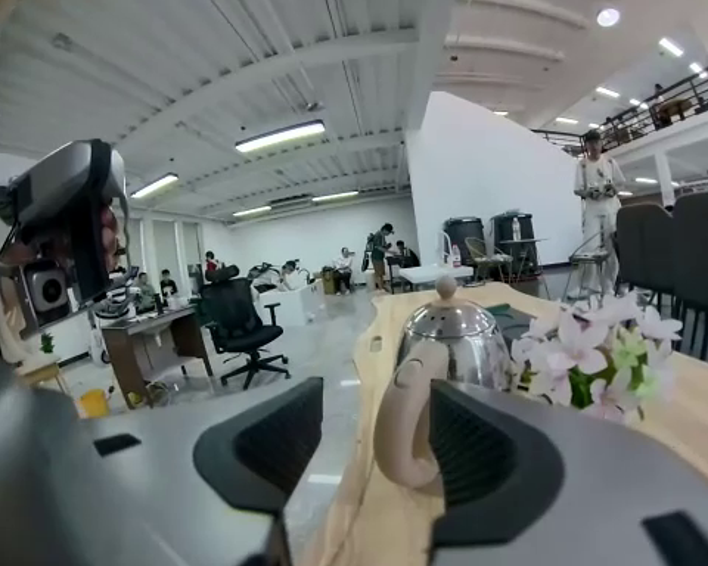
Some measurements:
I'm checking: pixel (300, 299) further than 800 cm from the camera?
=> No
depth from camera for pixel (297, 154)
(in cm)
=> The camera is 334.0 cm from pixel (297, 154).
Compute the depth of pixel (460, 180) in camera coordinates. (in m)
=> The camera is 2.899 m from pixel (460, 180).
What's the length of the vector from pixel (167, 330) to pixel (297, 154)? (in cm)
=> That's roughly 314.5 cm.
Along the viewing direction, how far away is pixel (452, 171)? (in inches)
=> 113.1 in from the camera.
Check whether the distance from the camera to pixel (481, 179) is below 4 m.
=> Yes
